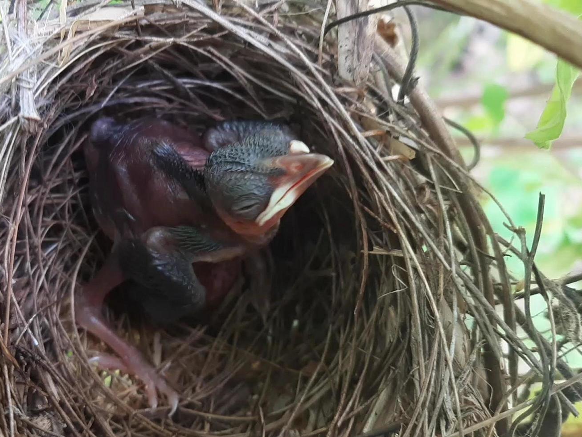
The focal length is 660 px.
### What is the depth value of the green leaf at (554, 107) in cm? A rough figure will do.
About 15 centimeters from the camera.

